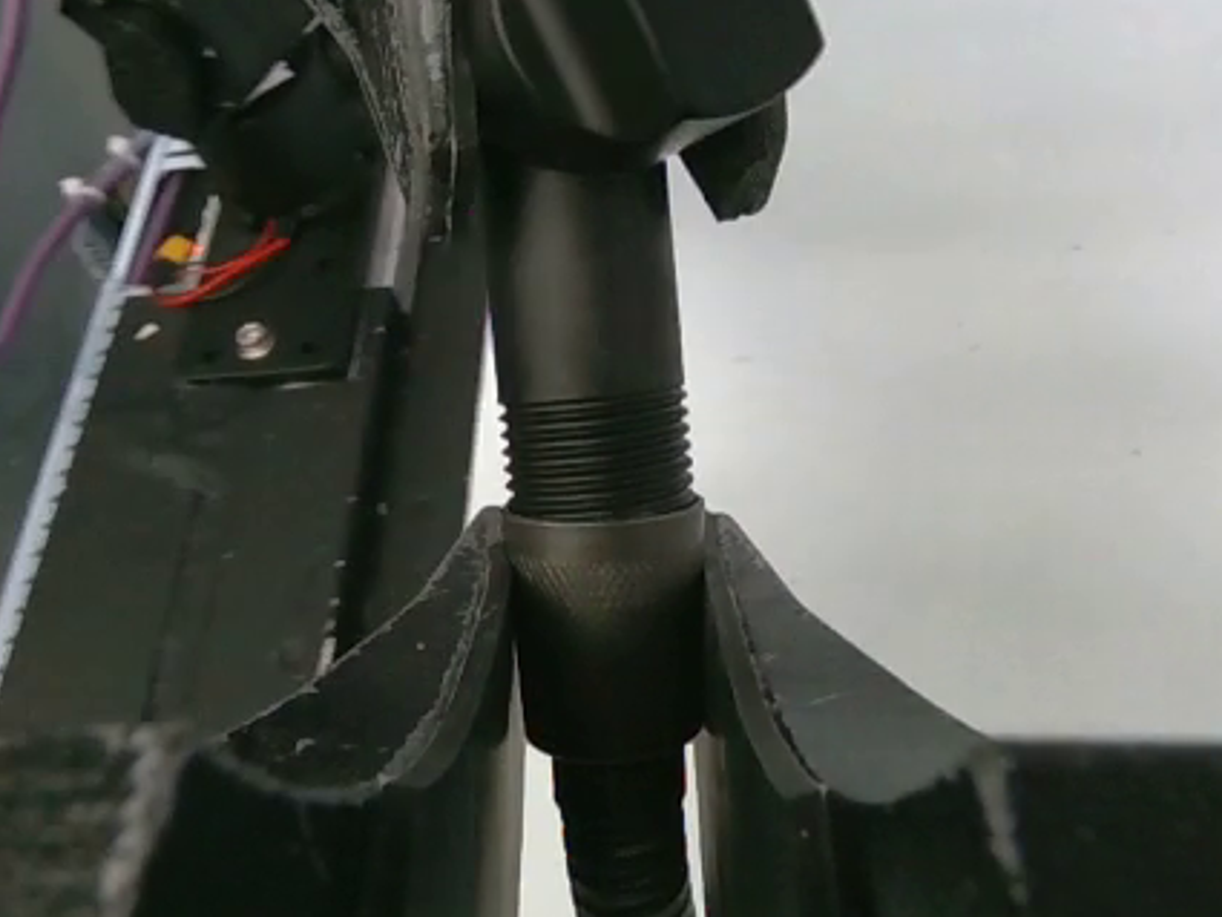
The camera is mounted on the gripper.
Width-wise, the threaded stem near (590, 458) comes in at 1.2 cm.
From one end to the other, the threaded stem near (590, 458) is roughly 2.0 cm.
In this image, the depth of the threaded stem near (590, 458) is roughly 11.7 cm.
